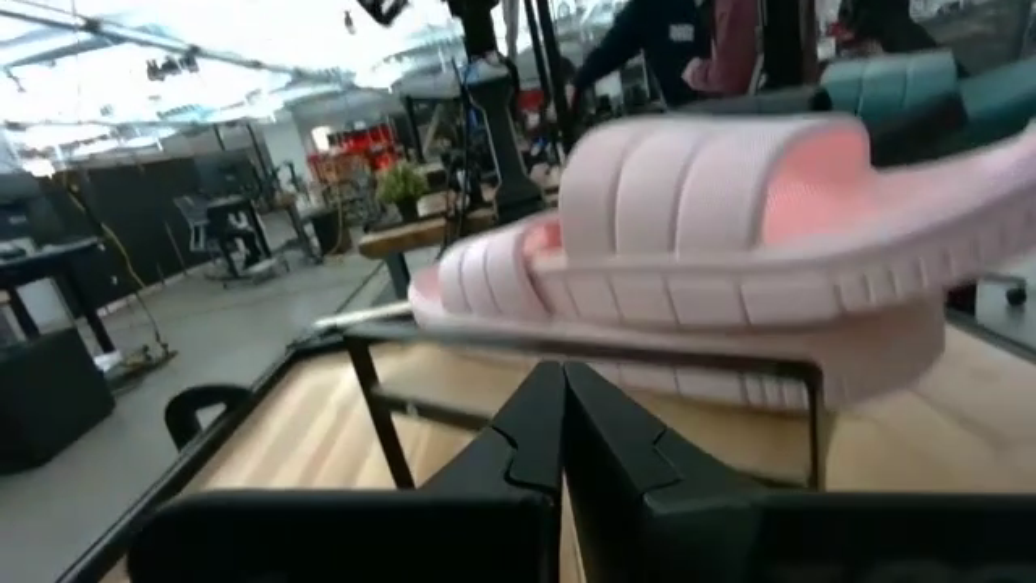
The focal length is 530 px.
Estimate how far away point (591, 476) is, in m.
0.079
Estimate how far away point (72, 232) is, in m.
3.621
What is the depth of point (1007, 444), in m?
0.341
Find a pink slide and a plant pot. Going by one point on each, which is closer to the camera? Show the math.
Pink slide: pixel (732, 232), depth ≈ 14.5 cm
Plant pot: pixel (408, 204), depth ≈ 205.7 cm
Depths: 14.5 < 205.7
Closer to the camera: pink slide
